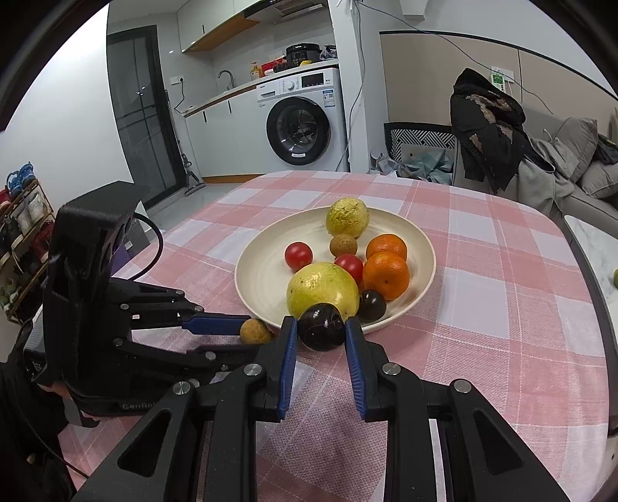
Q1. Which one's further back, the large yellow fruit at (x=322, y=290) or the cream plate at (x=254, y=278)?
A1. the cream plate

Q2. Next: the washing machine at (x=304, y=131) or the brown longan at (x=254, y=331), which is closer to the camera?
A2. the brown longan

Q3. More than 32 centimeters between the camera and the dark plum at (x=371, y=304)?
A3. no

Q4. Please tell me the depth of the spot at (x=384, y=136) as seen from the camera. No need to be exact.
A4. 160 centimeters

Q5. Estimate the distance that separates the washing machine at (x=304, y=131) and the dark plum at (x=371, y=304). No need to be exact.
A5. 171 centimeters

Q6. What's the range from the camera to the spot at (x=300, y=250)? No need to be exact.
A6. 25 centimeters

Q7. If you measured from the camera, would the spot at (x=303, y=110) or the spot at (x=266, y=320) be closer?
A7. the spot at (x=266, y=320)

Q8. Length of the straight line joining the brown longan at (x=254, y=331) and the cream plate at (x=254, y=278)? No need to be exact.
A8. 8 centimeters

